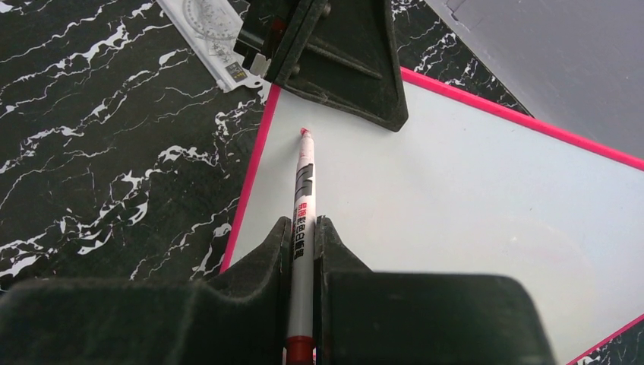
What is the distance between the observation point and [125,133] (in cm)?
37.1

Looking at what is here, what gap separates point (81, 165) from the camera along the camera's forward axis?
350 mm

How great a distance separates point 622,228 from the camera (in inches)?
10.39

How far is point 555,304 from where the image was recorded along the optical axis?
319mm

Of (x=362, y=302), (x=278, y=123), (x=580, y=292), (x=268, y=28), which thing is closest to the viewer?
(x=362, y=302)

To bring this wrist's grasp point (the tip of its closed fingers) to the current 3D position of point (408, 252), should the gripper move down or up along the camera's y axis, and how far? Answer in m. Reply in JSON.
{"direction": "down", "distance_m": 0.037}

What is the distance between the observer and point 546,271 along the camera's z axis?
11.41 inches

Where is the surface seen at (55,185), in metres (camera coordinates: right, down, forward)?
(-0.277, -0.001, 0.338)

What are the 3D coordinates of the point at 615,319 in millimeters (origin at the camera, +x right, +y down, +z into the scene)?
(304, 138, 338)

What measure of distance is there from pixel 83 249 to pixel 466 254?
0.368 metres

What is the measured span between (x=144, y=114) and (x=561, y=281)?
46.9 centimetres

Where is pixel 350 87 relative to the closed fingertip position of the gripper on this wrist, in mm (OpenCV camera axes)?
(23, -70, 25)

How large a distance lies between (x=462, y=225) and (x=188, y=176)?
29.5cm

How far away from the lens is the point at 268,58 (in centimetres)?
14.2

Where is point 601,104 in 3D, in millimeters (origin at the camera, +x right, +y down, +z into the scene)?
(456, -133, 533)

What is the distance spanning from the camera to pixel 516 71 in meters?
0.585

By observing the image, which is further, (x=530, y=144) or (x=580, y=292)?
(x=580, y=292)

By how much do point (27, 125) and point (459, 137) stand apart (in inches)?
16.60

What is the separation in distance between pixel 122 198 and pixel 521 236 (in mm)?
389

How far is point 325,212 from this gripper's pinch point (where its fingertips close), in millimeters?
92

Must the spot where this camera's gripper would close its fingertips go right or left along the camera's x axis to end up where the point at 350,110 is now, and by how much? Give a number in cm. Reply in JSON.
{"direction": "right", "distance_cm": 2.3}

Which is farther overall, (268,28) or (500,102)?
(500,102)

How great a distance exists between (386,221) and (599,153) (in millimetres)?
151

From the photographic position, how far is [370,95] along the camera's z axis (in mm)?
178

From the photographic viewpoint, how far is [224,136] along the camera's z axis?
1.332 ft

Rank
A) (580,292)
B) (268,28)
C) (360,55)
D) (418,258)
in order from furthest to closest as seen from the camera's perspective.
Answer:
(580,292) > (418,258) > (360,55) > (268,28)

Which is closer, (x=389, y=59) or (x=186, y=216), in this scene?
(x=389, y=59)
